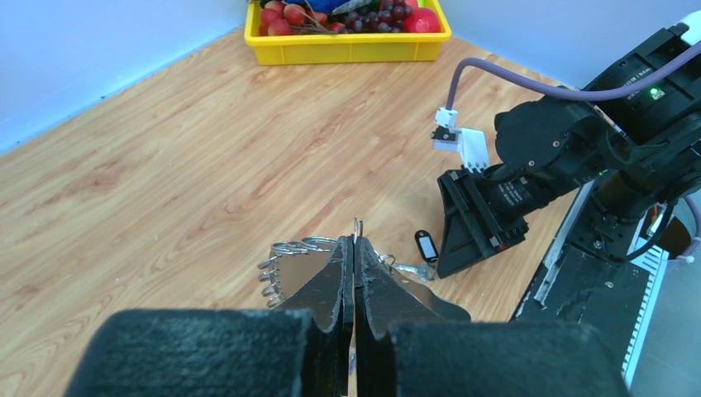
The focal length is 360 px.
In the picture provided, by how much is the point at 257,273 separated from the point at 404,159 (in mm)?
273

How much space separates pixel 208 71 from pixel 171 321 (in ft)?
2.363

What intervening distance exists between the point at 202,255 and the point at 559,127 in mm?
410

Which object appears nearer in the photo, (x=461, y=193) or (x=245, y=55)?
(x=461, y=193)

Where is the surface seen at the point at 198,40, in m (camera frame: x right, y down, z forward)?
(-0.315, -0.322, 0.706)

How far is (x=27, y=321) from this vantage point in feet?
1.304

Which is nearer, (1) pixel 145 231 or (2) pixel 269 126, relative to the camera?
(1) pixel 145 231

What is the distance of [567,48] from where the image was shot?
27.29 inches

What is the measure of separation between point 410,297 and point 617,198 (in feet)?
1.663

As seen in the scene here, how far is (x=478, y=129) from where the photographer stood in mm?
597

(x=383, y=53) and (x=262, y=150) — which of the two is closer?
(x=262, y=150)

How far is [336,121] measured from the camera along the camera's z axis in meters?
0.593

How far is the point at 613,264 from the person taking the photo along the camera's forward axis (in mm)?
456

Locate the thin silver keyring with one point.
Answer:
(356, 226)

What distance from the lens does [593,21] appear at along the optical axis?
63.9 cm

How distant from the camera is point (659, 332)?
1.353ft

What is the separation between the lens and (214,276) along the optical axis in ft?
1.426

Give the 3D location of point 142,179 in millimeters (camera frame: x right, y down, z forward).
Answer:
(-310, -32, 514)
